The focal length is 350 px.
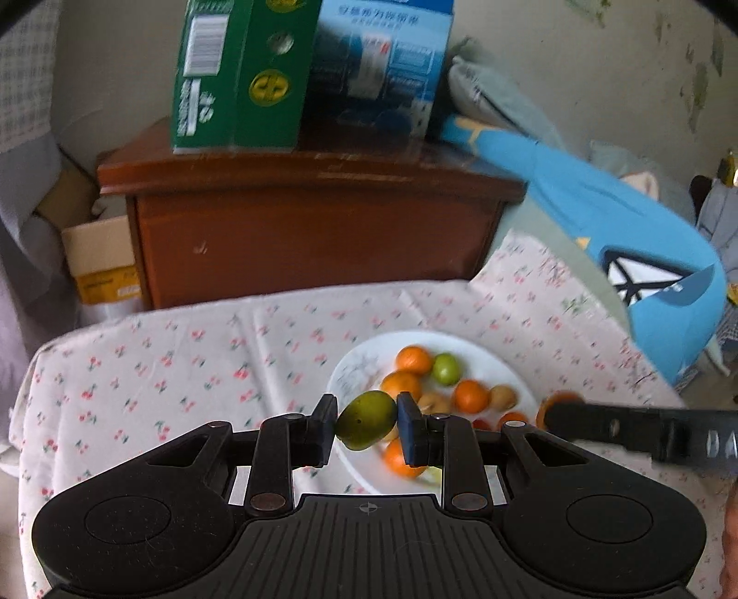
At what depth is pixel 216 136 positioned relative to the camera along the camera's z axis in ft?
0.80

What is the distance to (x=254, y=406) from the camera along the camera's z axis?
27.2cm

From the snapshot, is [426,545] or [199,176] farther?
[199,176]

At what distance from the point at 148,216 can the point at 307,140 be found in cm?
18.4

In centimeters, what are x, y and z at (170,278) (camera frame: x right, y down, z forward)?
(-20.8, -4.2, 31.6)

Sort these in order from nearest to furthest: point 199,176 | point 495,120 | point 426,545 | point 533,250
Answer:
1. point 426,545
2. point 199,176
3. point 533,250
4. point 495,120

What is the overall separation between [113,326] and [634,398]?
574 millimetres

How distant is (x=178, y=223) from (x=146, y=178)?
0.195ft

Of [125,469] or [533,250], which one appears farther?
[533,250]

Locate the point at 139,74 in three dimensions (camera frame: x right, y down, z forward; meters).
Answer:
(-0.445, -0.472, 0.422)

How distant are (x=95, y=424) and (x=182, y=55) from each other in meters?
0.31

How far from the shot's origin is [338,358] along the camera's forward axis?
332mm

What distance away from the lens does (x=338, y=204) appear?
341mm

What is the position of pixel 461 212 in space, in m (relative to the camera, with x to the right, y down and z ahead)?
(0.116, -0.136, 0.412)

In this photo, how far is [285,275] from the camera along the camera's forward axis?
0.38m

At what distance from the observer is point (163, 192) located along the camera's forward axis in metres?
0.26

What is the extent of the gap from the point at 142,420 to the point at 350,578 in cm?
26.8

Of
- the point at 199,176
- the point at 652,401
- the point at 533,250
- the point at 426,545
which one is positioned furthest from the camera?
the point at 533,250

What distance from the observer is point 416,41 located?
0.41m

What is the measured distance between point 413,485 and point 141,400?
9.30 inches

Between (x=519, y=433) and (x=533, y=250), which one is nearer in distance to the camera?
(x=519, y=433)

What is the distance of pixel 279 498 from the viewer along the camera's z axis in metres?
0.06

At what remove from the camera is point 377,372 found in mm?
317
